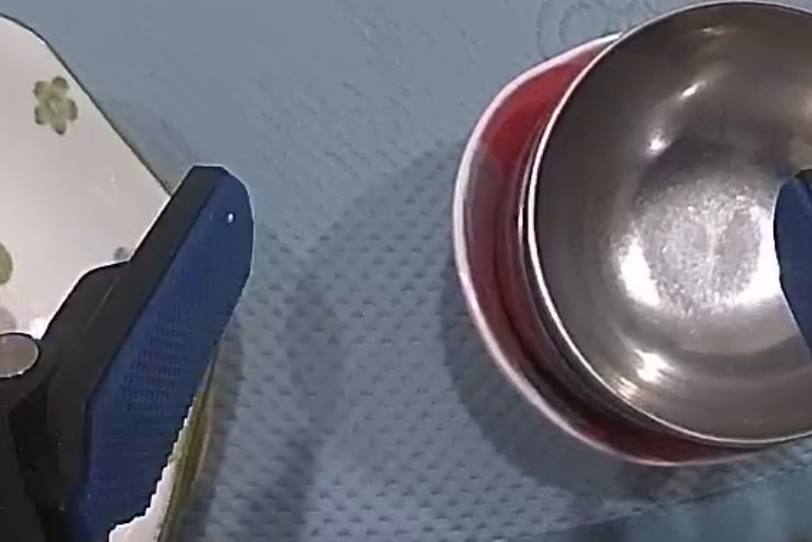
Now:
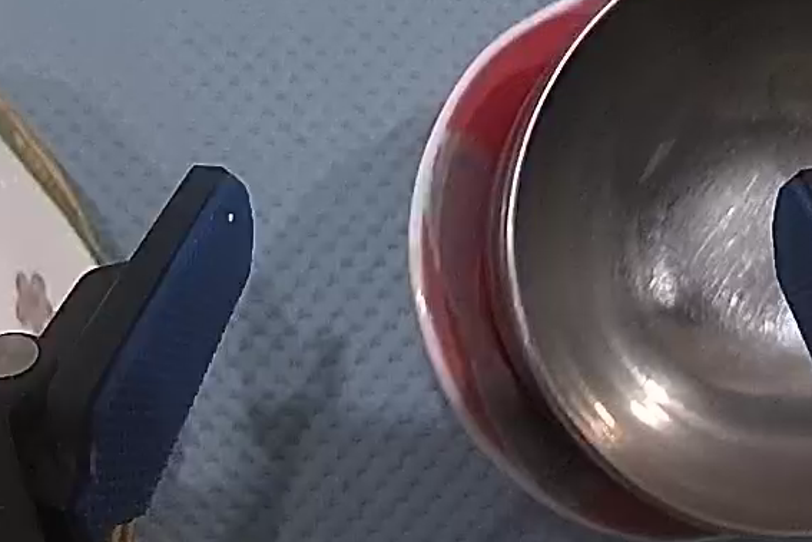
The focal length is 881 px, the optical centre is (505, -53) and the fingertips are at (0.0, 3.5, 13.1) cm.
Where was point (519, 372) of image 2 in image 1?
[533, 345]
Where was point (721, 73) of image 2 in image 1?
[693, 117]
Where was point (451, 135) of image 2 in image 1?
[478, 153]
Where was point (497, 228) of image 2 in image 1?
[518, 227]
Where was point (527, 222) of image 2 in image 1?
[543, 222]
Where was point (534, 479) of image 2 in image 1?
[530, 442]
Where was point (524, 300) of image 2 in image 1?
[546, 282]
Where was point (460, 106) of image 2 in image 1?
[485, 131]
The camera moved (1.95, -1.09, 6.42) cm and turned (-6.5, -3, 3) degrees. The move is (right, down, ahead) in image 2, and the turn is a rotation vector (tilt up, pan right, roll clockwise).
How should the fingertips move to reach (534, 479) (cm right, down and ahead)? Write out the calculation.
Same point in image 1: (530, 442)
Lens distortion: too large to triangulate
Depth: about 13.8 cm
Right of the camera: about 0.5 cm
Down from the camera: about 9.6 cm
Offset = (right, down, depth) - fingertips = (0.5, 9.6, 13.8) - (0.0, 3.5, 13.1) = (0.5, 6.1, 0.7) cm
Between the fingers? no
